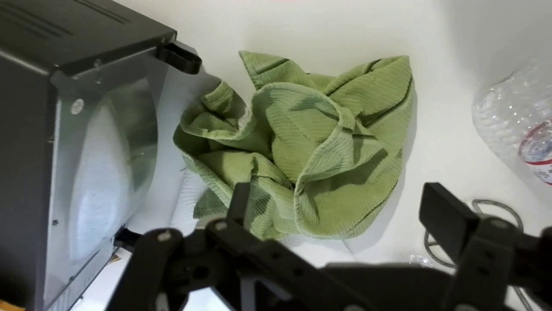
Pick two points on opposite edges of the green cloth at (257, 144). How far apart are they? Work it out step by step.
True size ≈ 27.1 cm
Endpoints: (174, 142), (401, 149)
Size in pixels = sqrt((401 - 174)^2 + (149 - 142)^2) = 227 px
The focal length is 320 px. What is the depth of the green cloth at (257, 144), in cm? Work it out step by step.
Distance = focal length * true size / size in pixels = 320 * 27.1 / 227 = 38.2 cm
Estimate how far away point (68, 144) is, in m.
0.237
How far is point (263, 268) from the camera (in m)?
0.086
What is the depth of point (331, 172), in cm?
34.4
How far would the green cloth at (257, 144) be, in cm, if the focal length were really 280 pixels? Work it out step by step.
Distance = focal length * true size / size in pixels = 280 * 27.1 / 227 = 33.4 cm
